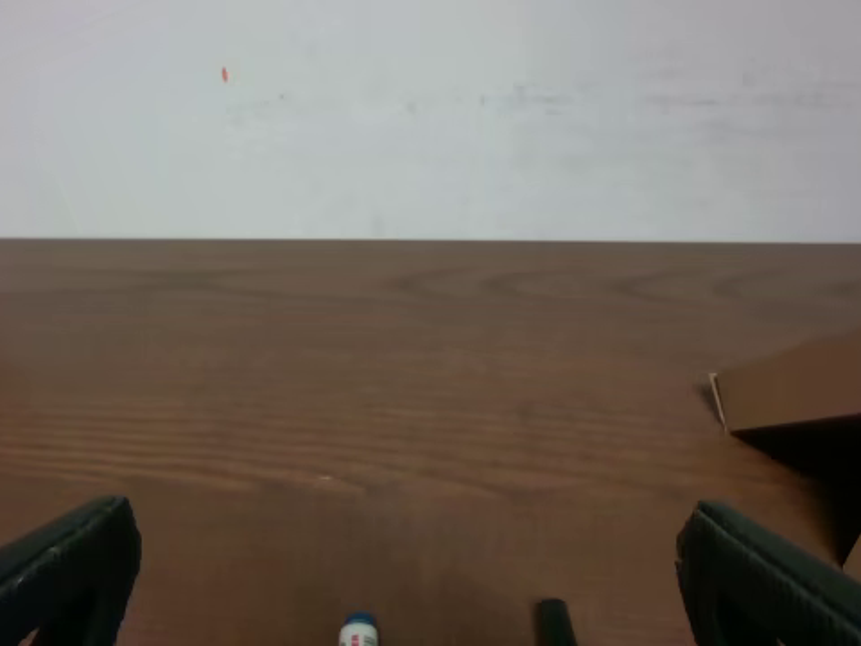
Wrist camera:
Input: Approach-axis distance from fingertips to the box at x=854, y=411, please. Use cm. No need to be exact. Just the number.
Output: 15
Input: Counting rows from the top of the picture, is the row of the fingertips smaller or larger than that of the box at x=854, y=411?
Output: larger
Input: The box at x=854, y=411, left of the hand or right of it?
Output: right
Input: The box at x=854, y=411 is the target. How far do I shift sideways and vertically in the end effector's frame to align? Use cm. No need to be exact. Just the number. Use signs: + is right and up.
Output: 20, -8
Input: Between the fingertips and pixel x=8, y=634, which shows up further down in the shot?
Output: pixel x=8, y=634
